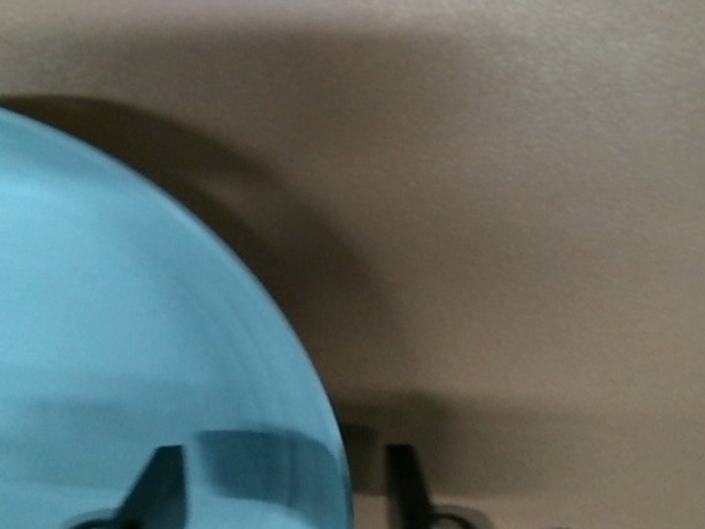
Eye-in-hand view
(1) At what distance from the camera does the blue plate located at 30,328 appear (cm)? Digits only.
Solution: 14.8
(2) Depth reading at the surface at 90,214 (cm)? Digits only.
Solution: 13.6
(3) Estimate the distance between the camera and the surface at 313,348. (Unit: cm) Digits only.
Solution: 15.1
(4) How far does the surface at 263,341 lie from the point of view of this shot (cm)? Digits only.
Solution: 14.1
(5) If I'm looking through this camera, how far away is the surface at 54,469 (cm)? Digits only.
Solution: 16.1
